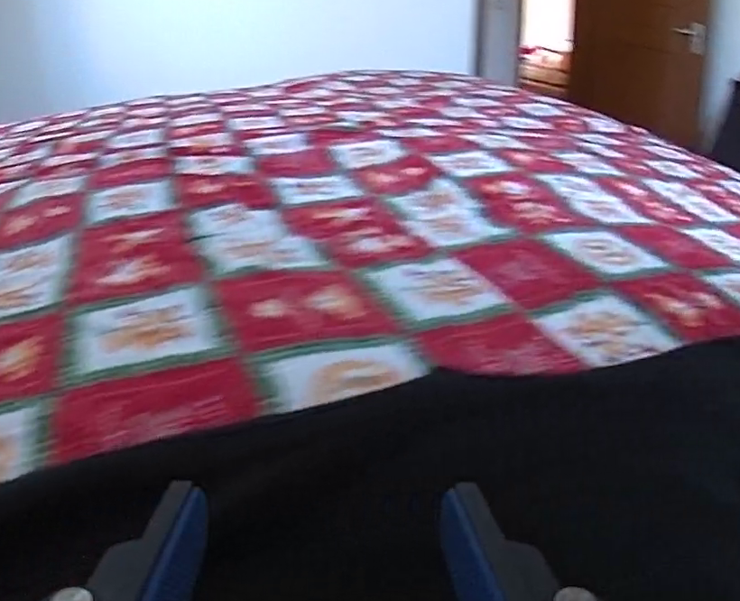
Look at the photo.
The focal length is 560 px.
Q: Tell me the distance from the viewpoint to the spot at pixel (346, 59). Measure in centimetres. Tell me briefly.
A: The depth of the spot at pixel (346, 59) is 236.3 centimetres.
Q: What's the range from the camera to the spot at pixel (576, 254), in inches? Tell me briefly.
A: From the lens, the spot at pixel (576, 254) is about 16.9 inches away.
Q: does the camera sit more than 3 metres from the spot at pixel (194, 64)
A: no
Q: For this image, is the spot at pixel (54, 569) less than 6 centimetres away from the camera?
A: no
